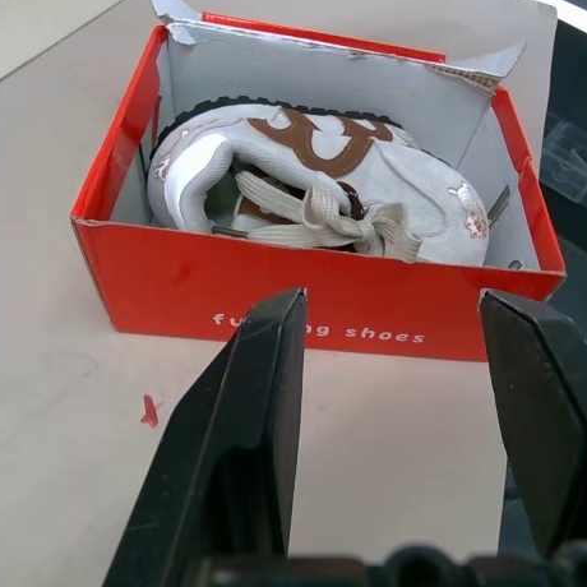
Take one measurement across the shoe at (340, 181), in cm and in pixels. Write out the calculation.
Actual size ≈ 15.9 cm
Edges: (152, 157), (480, 200)
Size in pixels = √((480 − 152)² + (200 − 157)²) = 331 px
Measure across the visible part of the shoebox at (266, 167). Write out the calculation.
Actual size ≈ 19.9 cm
Edges: (92, 167), (535, 167)
Size in pixels = 535 − 92 = 443 px
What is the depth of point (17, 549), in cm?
18.3
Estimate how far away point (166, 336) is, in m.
0.24
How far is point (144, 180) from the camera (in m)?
0.24
